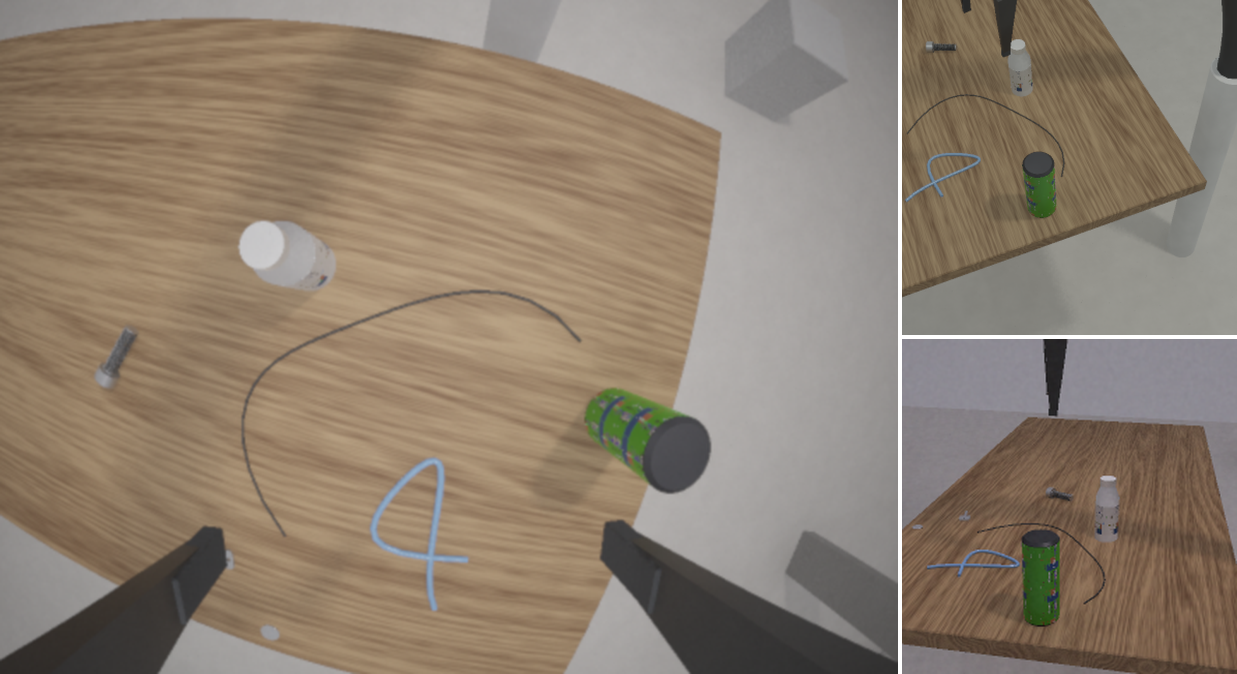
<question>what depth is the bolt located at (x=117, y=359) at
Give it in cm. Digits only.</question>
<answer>37.6</answer>
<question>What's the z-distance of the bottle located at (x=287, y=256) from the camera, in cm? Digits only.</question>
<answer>28.6</answer>
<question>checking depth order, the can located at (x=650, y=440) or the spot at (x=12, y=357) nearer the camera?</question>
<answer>can located at (x=650, y=440)</answer>
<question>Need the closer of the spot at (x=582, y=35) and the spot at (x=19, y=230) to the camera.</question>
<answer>spot at (x=19, y=230)</answer>
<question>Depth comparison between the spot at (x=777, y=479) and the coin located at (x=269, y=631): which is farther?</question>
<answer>spot at (x=777, y=479)</answer>
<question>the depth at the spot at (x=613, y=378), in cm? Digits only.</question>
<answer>40.9</answer>
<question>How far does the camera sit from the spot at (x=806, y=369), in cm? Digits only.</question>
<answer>119.5</answer>
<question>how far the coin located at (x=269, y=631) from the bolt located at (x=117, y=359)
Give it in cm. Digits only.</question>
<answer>32.2</answer>
